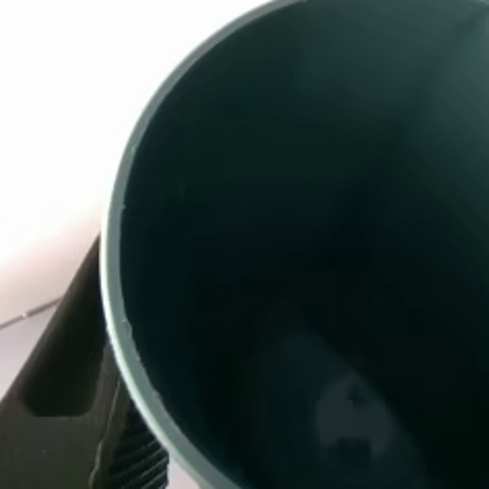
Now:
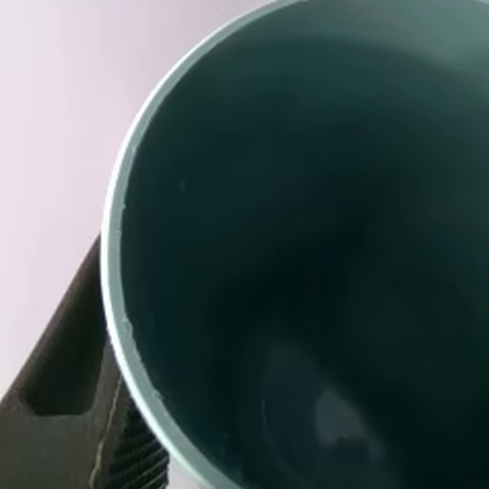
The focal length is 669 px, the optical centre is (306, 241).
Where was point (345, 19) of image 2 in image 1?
on the gripper
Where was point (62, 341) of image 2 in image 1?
on the gripper
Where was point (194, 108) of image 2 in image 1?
on the gripper
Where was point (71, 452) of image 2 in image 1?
on the gripper
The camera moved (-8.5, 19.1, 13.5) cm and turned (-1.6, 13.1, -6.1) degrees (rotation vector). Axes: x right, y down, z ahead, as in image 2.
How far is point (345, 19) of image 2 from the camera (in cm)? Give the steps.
In image 1: it moves with the camera, so can't triangulate
Depth by eye ≈ 8.9 cm
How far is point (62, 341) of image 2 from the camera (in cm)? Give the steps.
In image 1: it moves with the camera, so can't triangulate
Depth by eye ≈ 9.1 cm
